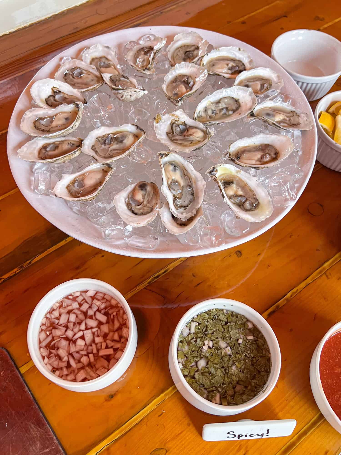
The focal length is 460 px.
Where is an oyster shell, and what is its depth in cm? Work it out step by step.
Location: (181, 185)
Endpoints: (169, 152), (192, 216)
Size in pixels = sqrt((192 - 169)**2 + (216 - 152)**2) = 68 px
Physical size ~ 6.2 cm
Distance from the camera = focal length * physical size / size in pixels = 460 * 6.2 / 68 = 41.9 cm
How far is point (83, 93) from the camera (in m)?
0.479
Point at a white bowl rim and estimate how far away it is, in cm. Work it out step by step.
Location: (196, 395)
Endpoints: (191, 306), (258, 403)
Size in pixels = sqrt((258 - 191)**2 + (403 - 306)**2) = 118 px
Physical size ~ 9.1 cm
Distance from the camera = focal length * physical size / size in pixels = 460 * 9.1 / 118 = 35.5 cm
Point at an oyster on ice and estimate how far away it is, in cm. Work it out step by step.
Location: (241, 193)
Endpoints: (213, 166), (267, 217)
Size in pixels = sqrt((267 - 213)**2 + (217 - 166)**2) = 74 px
Physical size ~ 6.9 cm
Distance from the camera = focal length * physical size / size in pixels = 460 * 6.9 / 74 = 42.9 cm
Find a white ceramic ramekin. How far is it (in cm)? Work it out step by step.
Location: (263, 330)
Endpoints: (203, 411), (244, 304)
Size in pixels = sqrt((244 - 203)**2 + (411 - 304)**2) = 115 px
Physical size ~ 9.1 cm
Distance from the camera = focal length * physical size / size in pixels = 460 * 9.1 / 115 = 36.4 cm
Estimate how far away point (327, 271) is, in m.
0.449
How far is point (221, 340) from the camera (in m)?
0.389
